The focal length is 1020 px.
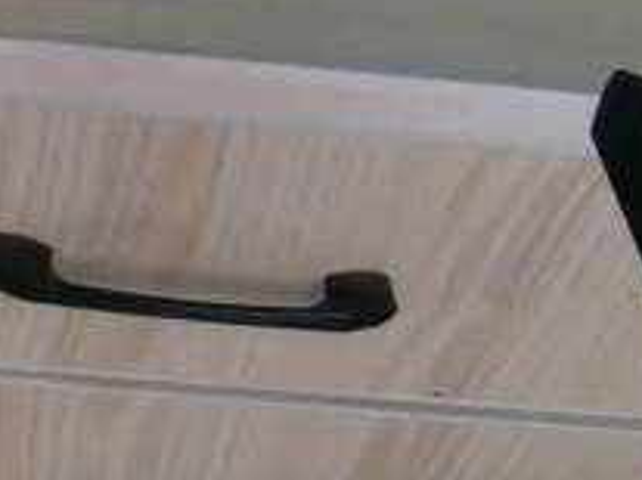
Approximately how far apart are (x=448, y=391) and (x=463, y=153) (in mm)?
107

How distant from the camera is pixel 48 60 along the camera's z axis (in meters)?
0.23

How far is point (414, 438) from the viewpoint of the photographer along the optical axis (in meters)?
0.36

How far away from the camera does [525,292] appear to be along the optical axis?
305 mm

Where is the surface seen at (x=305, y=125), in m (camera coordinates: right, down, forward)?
(-0.003, -0.028, 0.250)

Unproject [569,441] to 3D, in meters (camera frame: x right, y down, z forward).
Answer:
(0.082, 0.067, 0.373)

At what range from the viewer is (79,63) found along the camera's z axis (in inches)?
9.24

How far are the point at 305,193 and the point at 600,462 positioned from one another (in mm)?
185

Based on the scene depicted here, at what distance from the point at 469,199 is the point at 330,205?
3.6 centimetres

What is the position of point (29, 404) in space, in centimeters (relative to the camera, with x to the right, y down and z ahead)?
(-9.3, 5.4, 32.7)

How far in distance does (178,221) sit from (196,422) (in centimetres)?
10.4

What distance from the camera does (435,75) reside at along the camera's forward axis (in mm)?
265

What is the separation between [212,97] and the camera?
24.1cm

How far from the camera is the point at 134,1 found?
10.00 inches

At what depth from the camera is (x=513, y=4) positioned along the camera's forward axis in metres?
0.30

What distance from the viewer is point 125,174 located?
255mm

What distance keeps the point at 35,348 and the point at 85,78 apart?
10.5cm
